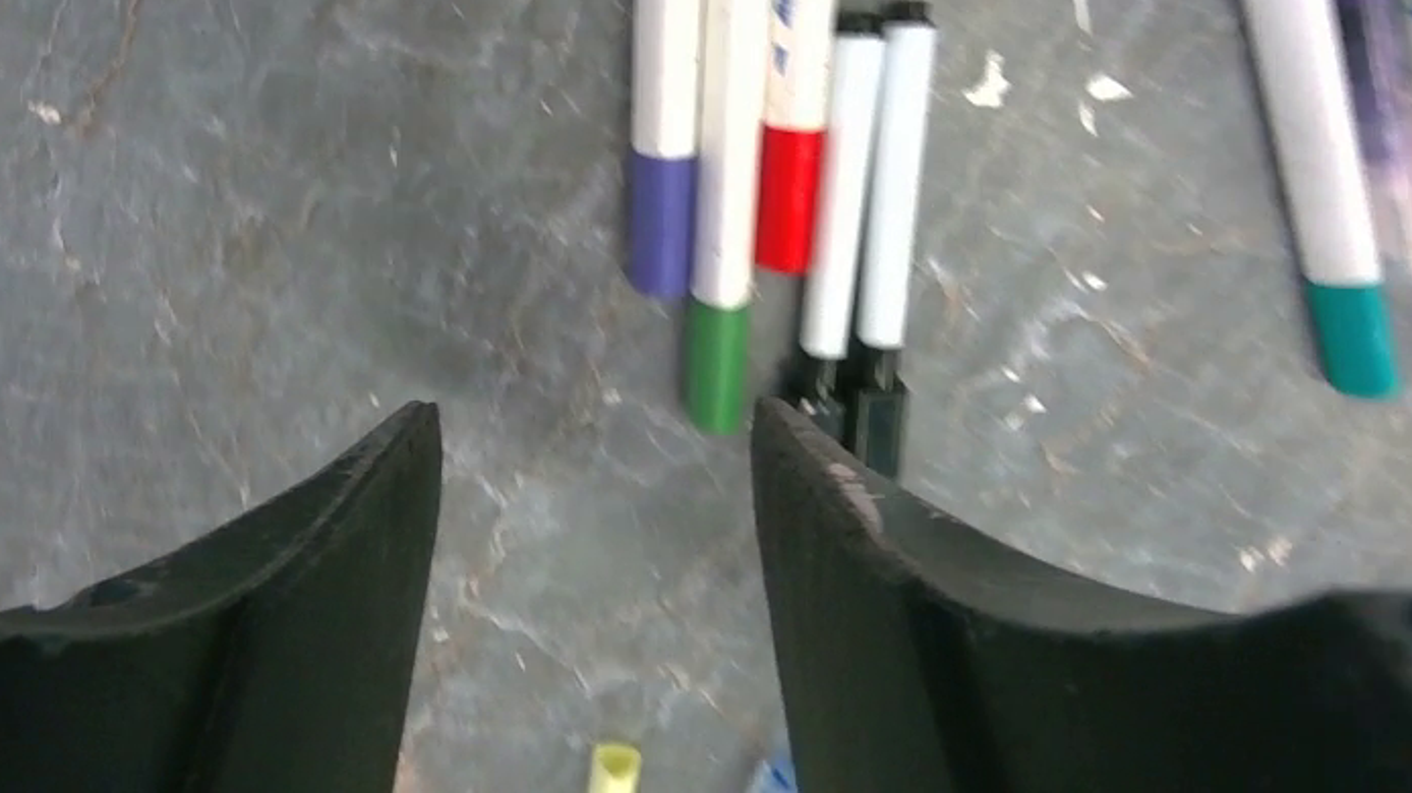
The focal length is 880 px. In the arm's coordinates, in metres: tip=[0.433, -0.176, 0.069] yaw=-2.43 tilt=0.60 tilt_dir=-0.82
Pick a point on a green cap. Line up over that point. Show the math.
Green cap: at (717, 367)
Spot straight below the gripper: (603, 326)
Offset right in the image ≈ 0.025 m
Offset up in the image ≈ -0.007 m
Image right, in the arm's axes = (cos(yaw), sin(yaw)) = (cos(-2.43), sin(-2.43)) = (-0.757, -0.653)
Image up, in the arm's axes = (-sin(yaw), cos(yaw)) = (0.653, -0.757)
Move = offset right · image right + offset up · image up = 0.025 · (-0.757, -0.653) + (-0.007) · (0.653, -0.757) = (-0.023, -0.011) m
Target = tip + move = (0.433, -0.176) + (-0.023, -0.011) = (0.410, -0.187) m
Length of the move = √((-0.023)² + (-0.011)²) = 0.025 m
Lined up before the move (within 0.02 m)? 0.025 ≥ 0.02, so no
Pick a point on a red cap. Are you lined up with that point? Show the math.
Red cap: at (788, 200)
Spot straight below the gripper: (603, 326)
Offset right in the image ≈ 0.039 m
Offset up in the image ≈ 0.030 m
Image right, in the arm's axes = (cos(yaw), sin(yaw)) = (cos(-2.43), sin(-2.43)) = (-0.757, -0.653)
Image up, in the arm's axes = (-sin(yaw), cos(yaw)) = (0.653, -0.757)
Move = offset right · image right + offset up · image up = 0.039 · (-0.757, -0.653) + 0.030 · (0.653, -0.757) = (-0.010, -0.048) m
Target = tip + move = (0.433, -0.176) + (-0.010, -0.048) = (0.423, -0.224) m
Length of the move = √((-0.010)² + (-0.048)²) = 0.049 m
Lined up (within 0.02 m)? 0.049 ≥ 0.02, so no
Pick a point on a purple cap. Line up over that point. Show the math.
Purple cap: at (660, 224)
Spot straight below the gripper: (603, 326)
Offset right in the image ≈ 0.012 m
Offset up in the image ≈ 0.025 m
Image right, in the arm's axes = (cos(yaw), sin(yaw)) = (cos(-2.43), sin(-2.43)) = (-0.757, -0.653)
Image up, in the arm's axes = (-sin(yaw), cos(yaw)) = (0.653, -0.757)
Move = offset right · image right + offset up · image up = 0.012 · (-0.757, -0.653) + 0.025 · (0.653, -0.757) = (0.007, -0.027) m
Target = tip + move = (0.433, -0.176) + (0.007, -0.027) = (0.440, -0.203) m
Length of the move = √(0.007² + (-0.027)²) = 0.028 m
Lined up before the move (within 0.02 m)? 0.028 ≥ 0.02, so no
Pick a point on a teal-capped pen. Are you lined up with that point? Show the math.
Teal-capped pen: at (1307, 123)
Spot straight below the gripper: (603, 326)
Offset right in the image ≈ 0.144 m
Offset up in the image ≈ 0.045 m
Image right, in the arm's axes = (cos(yaw), sin(yaw)) = (cos(-2.43), sin(-2.43)) = (-0.757, -0.653)
Image up, in the arm's axes = (-sin(yaw), cos(yaw)) = (0.653, -0.757)
Move = offset right · image right + offset up · image up = 0.144 · (-0.757, -0.653) + 0.045 · (0.653, -0.757) = (-0.080, -0.128) m
Target = tip + move = (0.433, -0.176) + (-0.080, -0.128) = (0.353, -0.304) m
Length of the move = √((-0.080)² + (-0.128)²) = 0.151 m
Lined up (within 0.02 m)? 0.151 ≥ 0.02, so no
